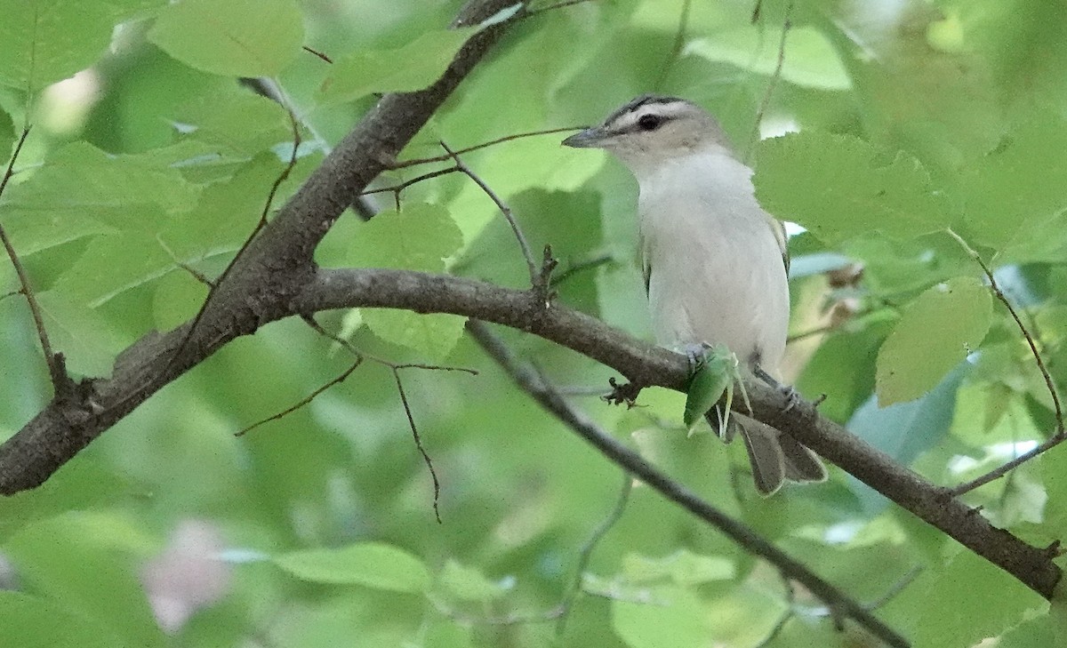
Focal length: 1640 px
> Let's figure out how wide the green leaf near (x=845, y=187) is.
0.027 m.
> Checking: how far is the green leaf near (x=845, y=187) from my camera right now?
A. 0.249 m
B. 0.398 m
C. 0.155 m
B.
